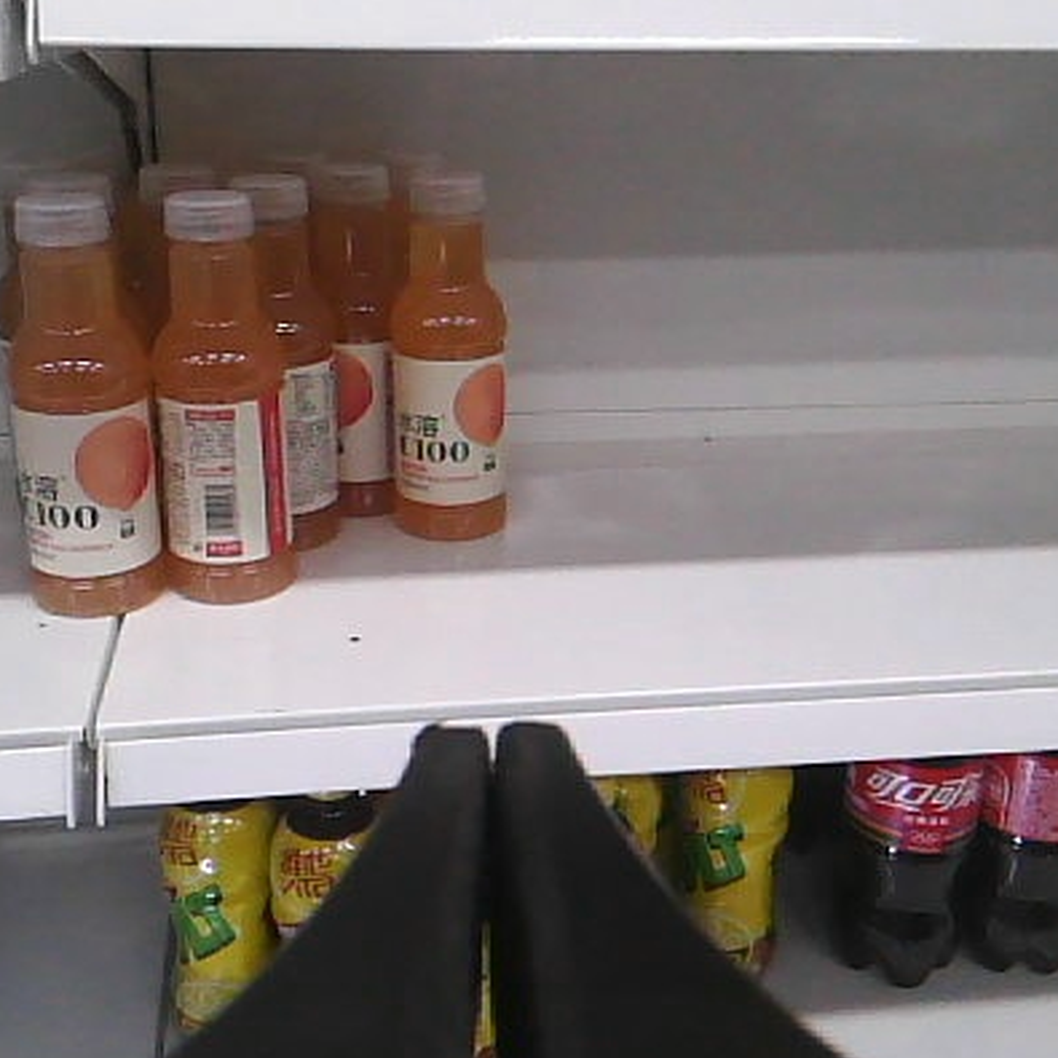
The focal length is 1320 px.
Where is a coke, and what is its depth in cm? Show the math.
Pixel: (909, 807)
Edge pixels: (839, 865), (954, 874)
Size in pixels = √((954 − 839)² + (874 − 865)²) = 115 px
Actual size ≈ 6.7 cm
Distance = focal length × actual size / size in pixels = 1320 × 6.7 / 115 = 76.9 cm
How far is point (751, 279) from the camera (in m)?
0.879
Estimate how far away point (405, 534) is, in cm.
74.6
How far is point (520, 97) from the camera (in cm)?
81.6
